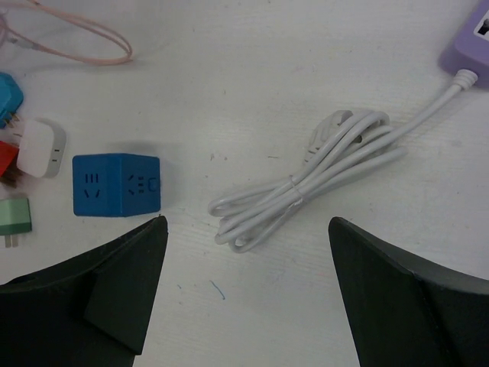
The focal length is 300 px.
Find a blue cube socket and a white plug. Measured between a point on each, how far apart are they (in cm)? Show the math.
Blue cube socket: pixel (114, 185), depth: about 26.9 cm
White plug: pixel (43, 141), depth: about 35.5 cm
Gap across the image: about 13.6 cm
Depth gap = 35.5 - 26.9 = 8.6 cm
Distance = sqrt(gap across the image^2 + depth gap^2) = sqrt(13.6^2 + 8.6^2) = 16.1 cm
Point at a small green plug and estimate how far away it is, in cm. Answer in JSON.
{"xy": [16, 222], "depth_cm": 36.6}
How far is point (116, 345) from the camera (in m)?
0.095
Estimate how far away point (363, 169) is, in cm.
23.2
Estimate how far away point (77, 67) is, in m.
0.355
